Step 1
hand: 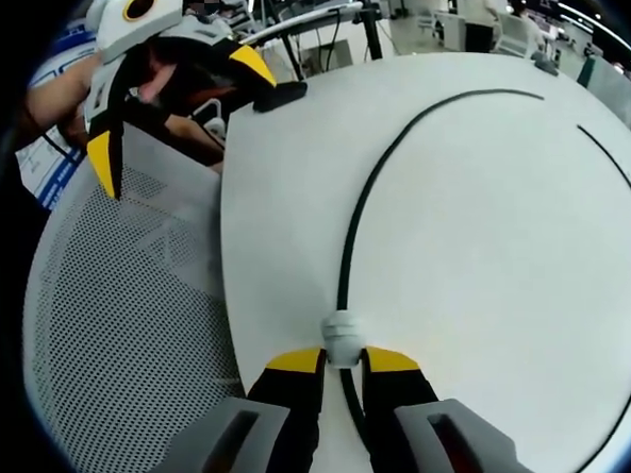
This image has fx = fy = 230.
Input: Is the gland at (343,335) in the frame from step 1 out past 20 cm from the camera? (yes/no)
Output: no
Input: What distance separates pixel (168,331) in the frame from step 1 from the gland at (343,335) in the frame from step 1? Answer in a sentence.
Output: In the real scene, pixel (168,331) in the frame from step 1 and the gland at (343,335) in the frame from step 1 are separated by 14.0 cm, point to point.
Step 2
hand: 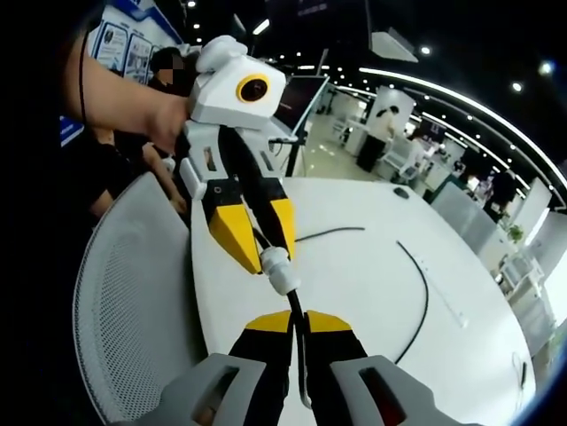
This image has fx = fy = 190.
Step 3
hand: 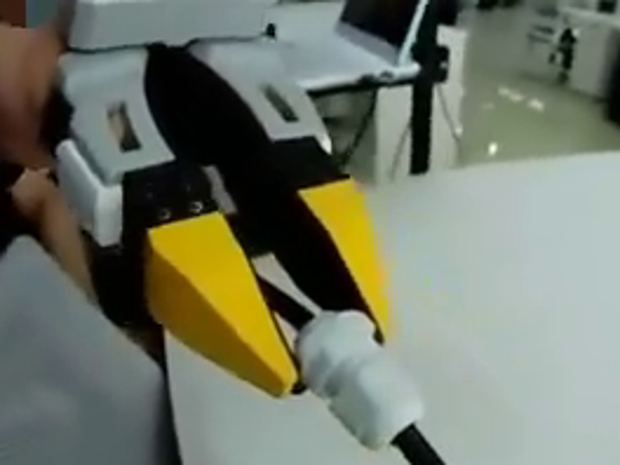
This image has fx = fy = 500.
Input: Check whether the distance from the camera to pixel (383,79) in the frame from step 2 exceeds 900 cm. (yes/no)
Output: no
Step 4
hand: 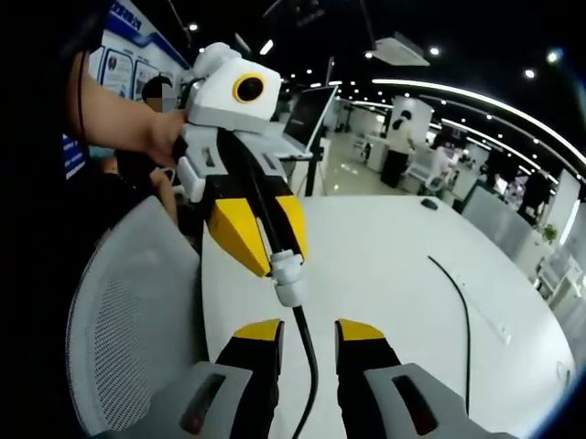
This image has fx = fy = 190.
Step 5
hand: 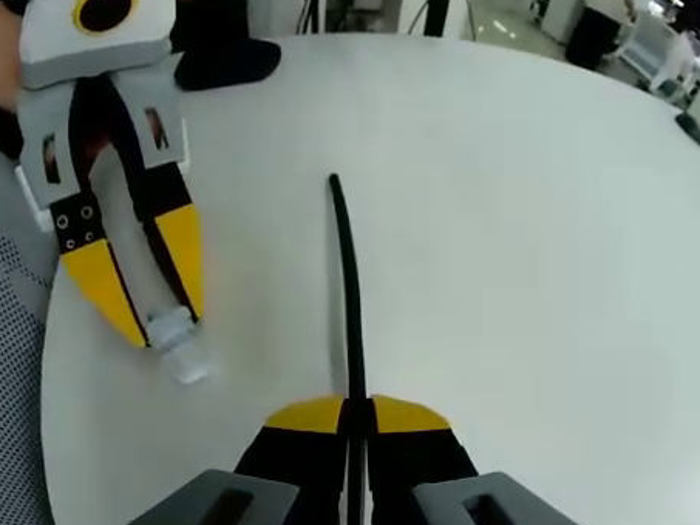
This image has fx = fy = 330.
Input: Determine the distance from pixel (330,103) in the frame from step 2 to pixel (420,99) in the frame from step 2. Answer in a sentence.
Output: Measured point to point, pixel (330,103) in the frame from step 2 and pixel (420,99) in the frame from step 2 are 301.8 cm apart.
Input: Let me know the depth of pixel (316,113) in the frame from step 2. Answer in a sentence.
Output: Judging by eye, pixel (316,113) in the frame from step 2 is 511.2 cm from the camera.
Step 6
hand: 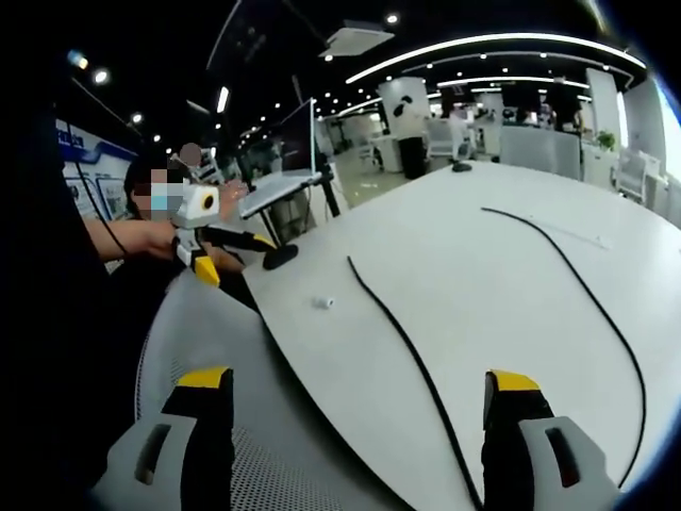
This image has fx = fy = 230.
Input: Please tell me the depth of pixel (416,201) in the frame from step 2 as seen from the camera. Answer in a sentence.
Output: The distance from the camera to pixel (416,201) in the frame from step 2 is 90.2 cm.
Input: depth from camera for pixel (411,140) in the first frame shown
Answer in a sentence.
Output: Pixel (411,140) in the first frame shown appears at a camera distance of 19.9 cm.
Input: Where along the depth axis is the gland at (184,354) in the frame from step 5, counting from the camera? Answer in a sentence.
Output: The depth of the gland at (184,354) in the frame from step 5 is 12.8 cm.
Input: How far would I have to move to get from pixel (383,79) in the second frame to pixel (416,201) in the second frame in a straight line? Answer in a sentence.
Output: The direct distance between pixel (383,79) in the second frame and pixel (416,201) in the second frame works out to 600.5 cm.
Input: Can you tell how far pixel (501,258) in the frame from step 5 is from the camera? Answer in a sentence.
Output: From the lens, pixel (501,258) in the frame from step 5 is about 17.1 cm away.
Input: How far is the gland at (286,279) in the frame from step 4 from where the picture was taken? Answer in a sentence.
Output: The picture puts the gland at (286,279) in the frame from step 4 at a depth of 10.5 cm.
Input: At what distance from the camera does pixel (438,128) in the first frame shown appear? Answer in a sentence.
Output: Relative to the camera, pixel (438,128) in the first frame shown sits at a depth of 20.0 cm.
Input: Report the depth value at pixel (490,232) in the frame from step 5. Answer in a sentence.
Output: Along the camera's viewing axis, pixel (490,232) in the frame from step 5 is 17.9 cm out.
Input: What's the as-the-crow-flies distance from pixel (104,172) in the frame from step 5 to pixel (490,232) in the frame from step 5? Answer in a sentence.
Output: The real-world distance between pixel (104,172) in the frame from step 5 and pixel (490,232) in the frame from step 5 is approximately 26.8 cm.
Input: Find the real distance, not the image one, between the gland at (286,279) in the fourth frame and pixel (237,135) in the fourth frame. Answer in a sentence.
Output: Pixel (237,135) in the fourth frame lies at a distance from the gland at (286,279) in the fourth frame of about 12.3 cm.
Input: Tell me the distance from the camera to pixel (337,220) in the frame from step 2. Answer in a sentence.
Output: Judging by eye, pixel (337,220) in the frame from step 2 is 54.2 cm from the camera.
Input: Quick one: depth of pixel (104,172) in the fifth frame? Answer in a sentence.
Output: The distance from the camera to pixel (104,172) in the fifth frame is 18.4 cm.
